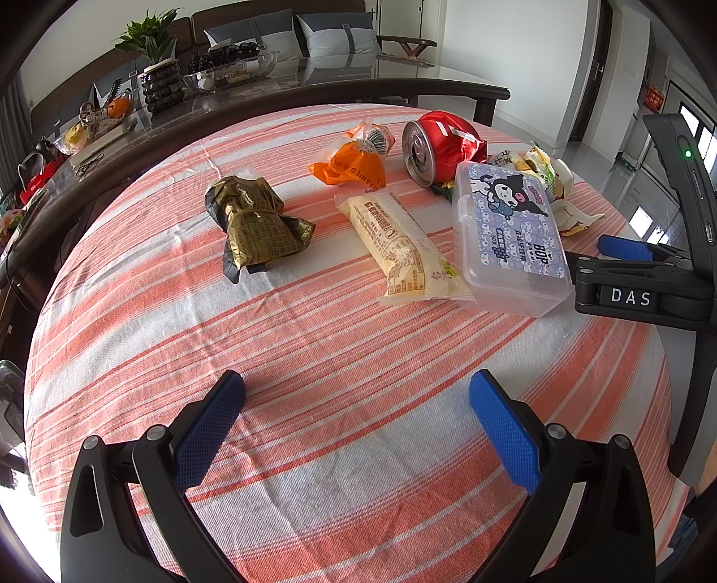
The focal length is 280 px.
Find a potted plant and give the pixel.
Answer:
(157, 67)

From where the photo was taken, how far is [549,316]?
0.133 m

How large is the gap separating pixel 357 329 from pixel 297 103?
399 mm

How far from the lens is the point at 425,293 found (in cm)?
11.5

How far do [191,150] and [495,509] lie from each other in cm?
43.6

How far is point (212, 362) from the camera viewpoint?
0.115m

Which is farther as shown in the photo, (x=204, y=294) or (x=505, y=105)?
(x=505, y=105)

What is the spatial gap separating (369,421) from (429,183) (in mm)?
167

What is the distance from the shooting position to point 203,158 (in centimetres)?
24.6

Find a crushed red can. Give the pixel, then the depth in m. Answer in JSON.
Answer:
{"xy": [432, 146], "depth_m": 0.161}

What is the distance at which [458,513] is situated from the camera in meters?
0.078

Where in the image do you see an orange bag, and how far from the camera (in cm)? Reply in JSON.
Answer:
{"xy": [352, 163], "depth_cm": 15.5}

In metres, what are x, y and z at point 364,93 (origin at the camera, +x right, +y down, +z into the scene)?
(0.012, -0.365, 0.384)

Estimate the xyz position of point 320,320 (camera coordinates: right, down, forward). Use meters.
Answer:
(-0.018, 0.010, 0.130)

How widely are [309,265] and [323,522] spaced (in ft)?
0.414

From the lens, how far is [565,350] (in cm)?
12.0

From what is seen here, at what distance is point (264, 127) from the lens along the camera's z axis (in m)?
0.292

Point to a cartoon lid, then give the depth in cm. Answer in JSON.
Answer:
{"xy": [508, 233], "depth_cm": 11.8}

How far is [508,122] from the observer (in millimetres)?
1812

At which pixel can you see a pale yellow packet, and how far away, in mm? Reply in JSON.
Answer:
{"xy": [400, 249], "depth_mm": 121}

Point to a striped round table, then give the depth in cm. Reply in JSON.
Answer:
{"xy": [313, 358], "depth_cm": 11.8}

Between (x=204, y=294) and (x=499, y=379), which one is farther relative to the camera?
(x=204, y=294)
